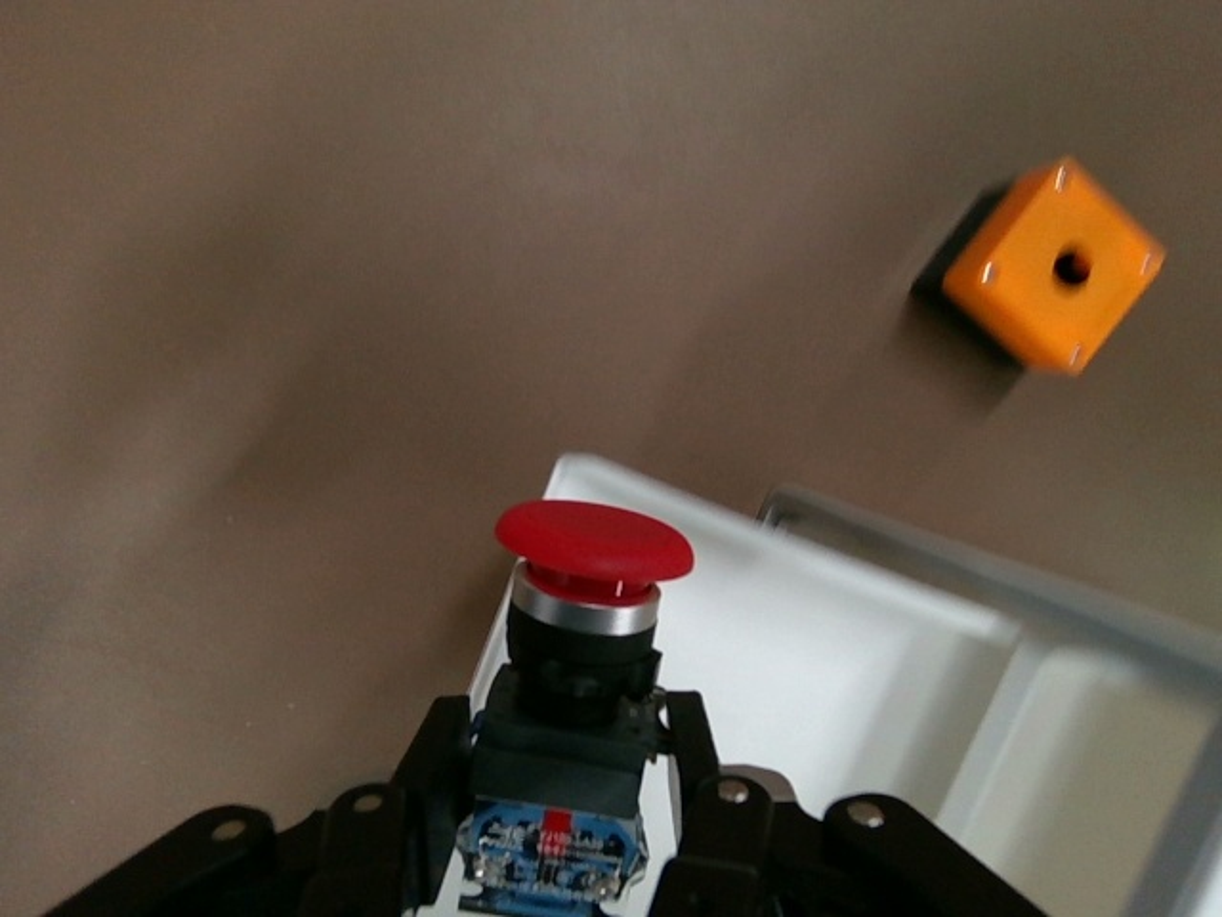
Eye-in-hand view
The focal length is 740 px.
What's the real length of the red-capped button, longest dimension? Answer: Somewhere around 38 millimetres.
